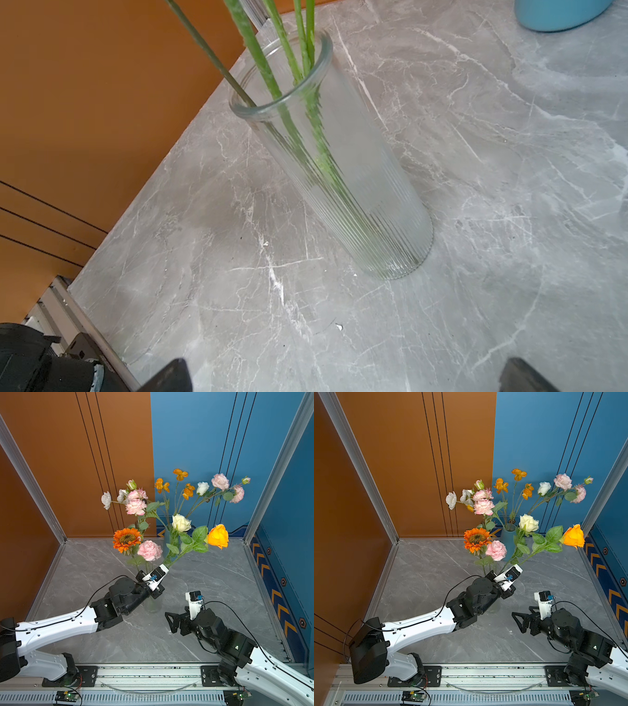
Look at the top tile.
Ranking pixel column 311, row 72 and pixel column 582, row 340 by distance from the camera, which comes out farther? Pixel column 582, row 340.
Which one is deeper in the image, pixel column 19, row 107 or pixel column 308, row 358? Pixel column 19, row 107.
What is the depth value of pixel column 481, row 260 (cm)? 25.7 centimeters.
